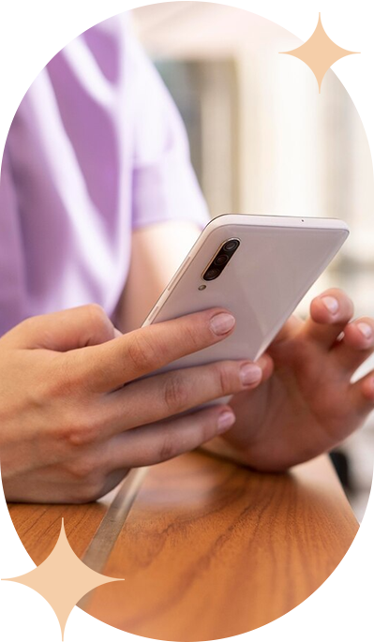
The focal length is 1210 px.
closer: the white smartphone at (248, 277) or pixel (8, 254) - the white smartphone at (248, 277)
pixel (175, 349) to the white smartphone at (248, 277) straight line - 5.8 centimetres
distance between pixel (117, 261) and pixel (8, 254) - 10.3 centimetres
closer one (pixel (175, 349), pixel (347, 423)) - pixel (175, 349)
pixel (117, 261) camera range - 91.6 centimetres
